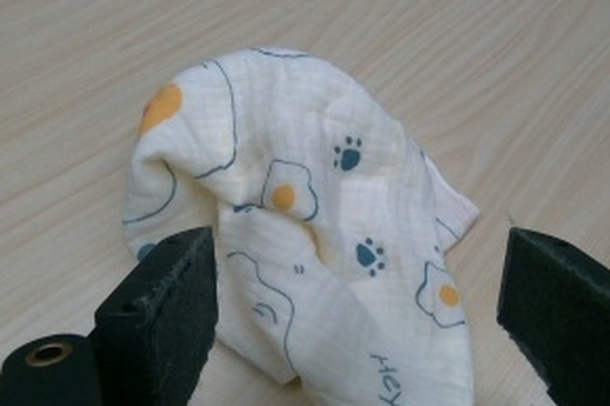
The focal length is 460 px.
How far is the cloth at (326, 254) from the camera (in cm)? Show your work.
Actual size ≈ 16.8 cm
Endpoints: (161, 89), (472, 400)
Apparent size = √((472 - 161)² + (400 - 89)²) = 440 px
Depth = focal length × actual size / apparent size = 460 × 16.8 / 440 = 17.6 cm
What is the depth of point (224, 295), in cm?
18.8
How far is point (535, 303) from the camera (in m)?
0.091
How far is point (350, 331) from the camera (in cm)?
16.3
